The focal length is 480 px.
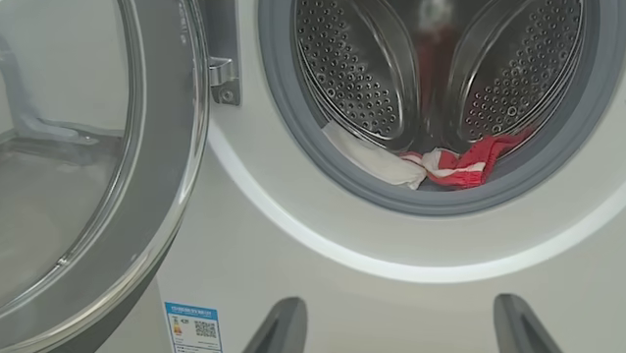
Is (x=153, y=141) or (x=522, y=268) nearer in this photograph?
(x=153, y=141)

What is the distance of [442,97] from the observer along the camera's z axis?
0.51 meters

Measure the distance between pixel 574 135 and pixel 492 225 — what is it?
0.393ft

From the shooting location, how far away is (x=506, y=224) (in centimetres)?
47.4

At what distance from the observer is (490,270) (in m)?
0.49

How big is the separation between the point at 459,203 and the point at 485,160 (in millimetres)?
54

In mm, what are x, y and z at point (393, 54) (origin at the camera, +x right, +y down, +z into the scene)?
(85, -122, 505)

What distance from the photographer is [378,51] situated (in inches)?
19.86

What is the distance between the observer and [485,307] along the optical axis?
49.8 cm

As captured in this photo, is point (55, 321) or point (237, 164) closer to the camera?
point (55, 321)

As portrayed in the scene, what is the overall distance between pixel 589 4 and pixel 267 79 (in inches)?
11.29

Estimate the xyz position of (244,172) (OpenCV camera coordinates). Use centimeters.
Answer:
(-6.6, -0.2, 51.3)

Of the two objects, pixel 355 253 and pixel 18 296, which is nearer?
pixel 18 296

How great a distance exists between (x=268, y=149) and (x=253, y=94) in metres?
0.05

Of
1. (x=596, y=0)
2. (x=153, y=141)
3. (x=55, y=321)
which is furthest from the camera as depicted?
(x=596, y=0)

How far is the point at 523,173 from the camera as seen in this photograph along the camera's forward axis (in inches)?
17.68

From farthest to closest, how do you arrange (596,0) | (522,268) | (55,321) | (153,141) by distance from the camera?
(522,268), (596,0), (153,141), (55,321)

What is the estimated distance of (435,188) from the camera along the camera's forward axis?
50.0 centimetres

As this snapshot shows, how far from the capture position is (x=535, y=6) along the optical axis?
17.24 inches

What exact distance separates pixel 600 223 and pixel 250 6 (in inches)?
14.94

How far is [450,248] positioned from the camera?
50.1 centimetres

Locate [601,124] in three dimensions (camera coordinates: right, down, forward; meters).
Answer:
(0.259, -0.050, 0.408)

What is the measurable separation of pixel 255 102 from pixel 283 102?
0.03 meters
